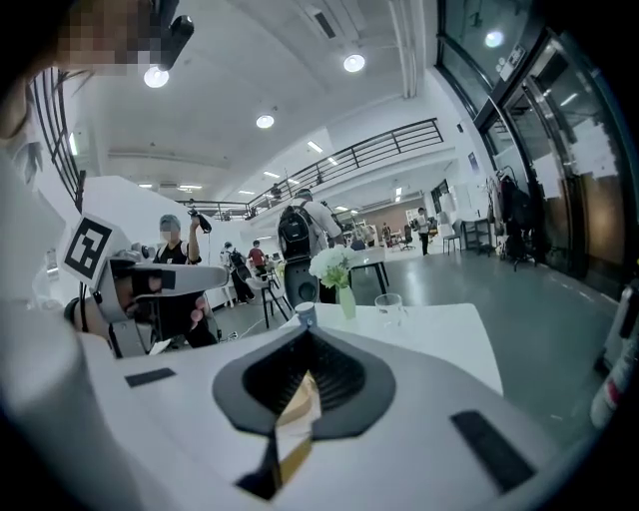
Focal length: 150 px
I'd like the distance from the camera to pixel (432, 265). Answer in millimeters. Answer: 2589 millimeters from the camera.
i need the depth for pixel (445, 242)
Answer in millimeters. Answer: That's 3134 millimeters.
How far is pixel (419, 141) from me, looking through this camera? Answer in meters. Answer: I'd estimate 2.800 meters.
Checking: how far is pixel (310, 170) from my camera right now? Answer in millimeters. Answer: It's about 4644 millimeters away.
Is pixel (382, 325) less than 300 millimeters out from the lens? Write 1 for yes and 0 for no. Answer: 0
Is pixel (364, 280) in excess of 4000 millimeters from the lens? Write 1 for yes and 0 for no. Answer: 0
